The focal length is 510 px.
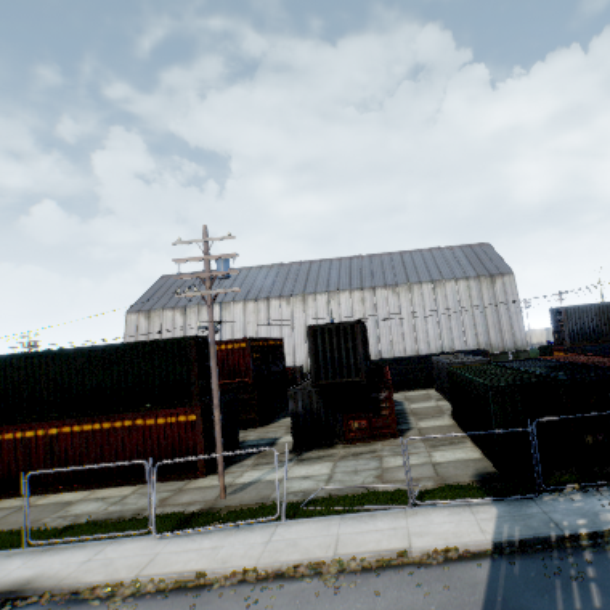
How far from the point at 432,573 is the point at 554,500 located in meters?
5.03

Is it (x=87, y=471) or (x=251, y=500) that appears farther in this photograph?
(x=87, y=471)

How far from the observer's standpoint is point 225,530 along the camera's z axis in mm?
15658

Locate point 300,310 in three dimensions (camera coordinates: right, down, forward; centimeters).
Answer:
(-8, 70, 6313)

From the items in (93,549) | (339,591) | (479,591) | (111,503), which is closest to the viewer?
(479,591)

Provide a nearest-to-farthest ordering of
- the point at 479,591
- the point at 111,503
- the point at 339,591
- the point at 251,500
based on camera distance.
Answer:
the point at 479,591 < the point at 339,591 < the point at 251,500 < the point at 111,503

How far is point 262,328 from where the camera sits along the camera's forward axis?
6330 centimetres

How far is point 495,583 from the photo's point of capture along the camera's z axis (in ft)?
34.0

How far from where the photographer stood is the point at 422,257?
2725 inches

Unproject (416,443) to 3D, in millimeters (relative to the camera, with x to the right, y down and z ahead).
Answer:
(5328, 6506, 23750)

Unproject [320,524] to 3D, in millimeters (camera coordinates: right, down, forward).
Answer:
(541, 6233, 14955)

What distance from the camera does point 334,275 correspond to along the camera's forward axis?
68138 millimetres

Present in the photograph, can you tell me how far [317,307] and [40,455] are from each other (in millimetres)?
41522

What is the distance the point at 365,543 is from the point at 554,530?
466 cm

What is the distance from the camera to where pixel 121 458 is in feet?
76.3

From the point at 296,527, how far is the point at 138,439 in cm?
1061

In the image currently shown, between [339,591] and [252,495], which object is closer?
[339,591]

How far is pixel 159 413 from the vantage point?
2314 cm

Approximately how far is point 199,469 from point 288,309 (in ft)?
136

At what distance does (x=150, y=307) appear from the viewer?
220ft

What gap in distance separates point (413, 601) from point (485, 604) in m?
1.43

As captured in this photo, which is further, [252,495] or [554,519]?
[252,495]

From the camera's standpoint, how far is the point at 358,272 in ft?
223
